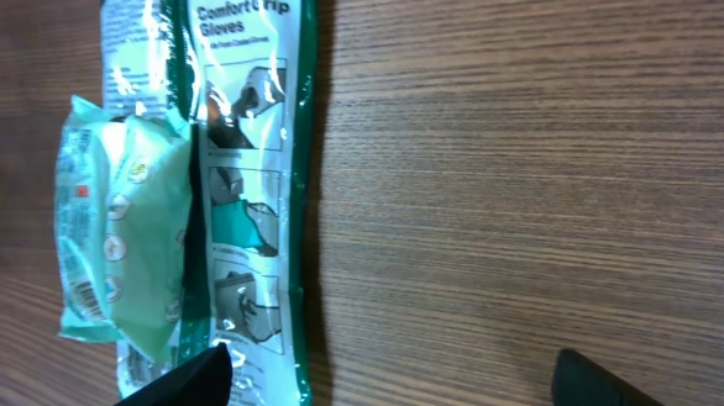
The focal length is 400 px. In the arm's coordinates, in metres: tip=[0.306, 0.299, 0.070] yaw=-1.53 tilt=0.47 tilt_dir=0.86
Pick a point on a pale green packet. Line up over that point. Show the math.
Pale green packet: pixel (121, 173)
Going straight down, the gripper lands at: (458, 283)
Offset right in the image ≈ -0.145 m
Offset up in the image ≈ 0.046 m
Image right, in the arm's axes = (cos(yaw), sin(yaw)) = (cos(-1.53), sin(-1.53)) = (0.041, -0.999)
Image up, in the arm's axes = (-sin(yaw), cos(yaw)) = (0.999, 0.041)
Move = offset right * image right + offset up * image up = -0.145 * (0.041, -0.999) + 0.046 * (0.999, 0.041) = (0.040, 0.147) m
New position = tip + move = (0.306, 0.299) + (0.040, 0.147) = (0.346, 0.446) m
Distance to move = sqrt(0.040^2 + 0.147^2) = 0.152 m
Lined up before moving (within 0.02 m)? 0.152 >= 0.02, so no
